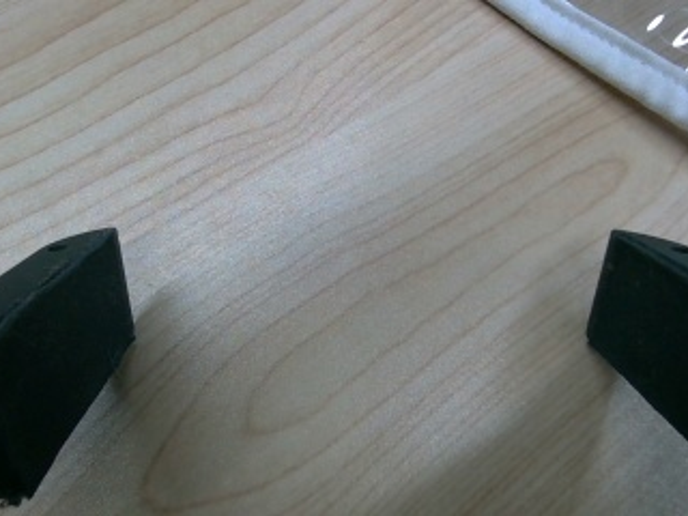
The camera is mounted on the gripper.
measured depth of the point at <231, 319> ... 97 mm
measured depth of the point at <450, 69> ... 124 mm
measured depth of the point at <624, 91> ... 119 mm
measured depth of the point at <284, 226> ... 105 mm
